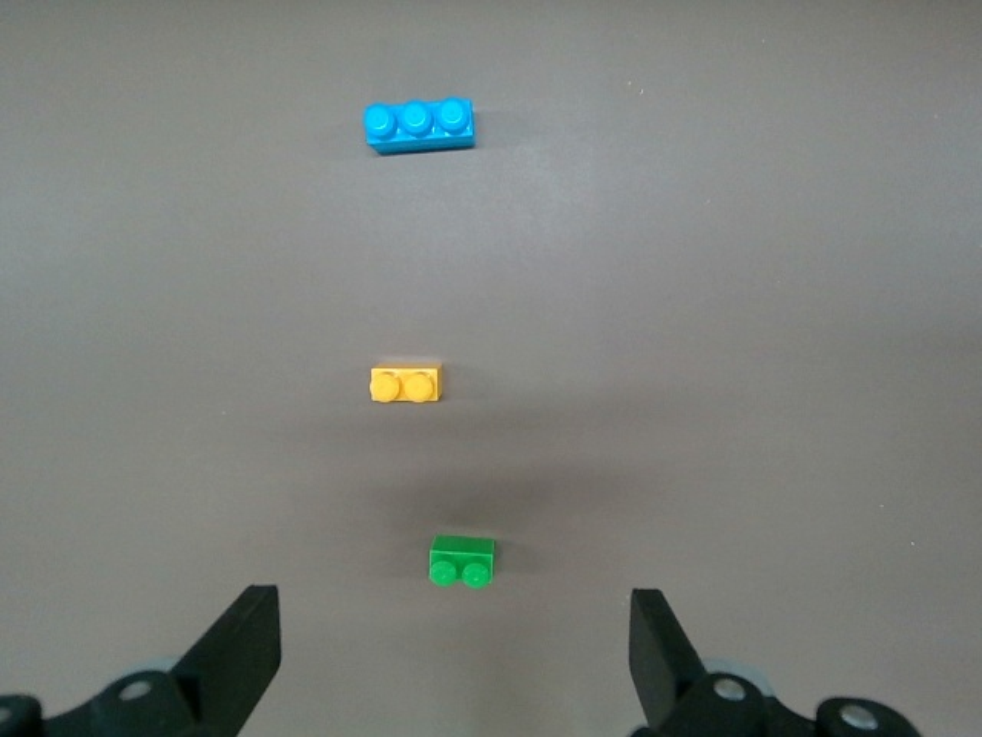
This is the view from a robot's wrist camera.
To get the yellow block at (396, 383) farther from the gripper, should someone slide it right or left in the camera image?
Left.
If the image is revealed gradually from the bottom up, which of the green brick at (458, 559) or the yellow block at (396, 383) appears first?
The green brick.
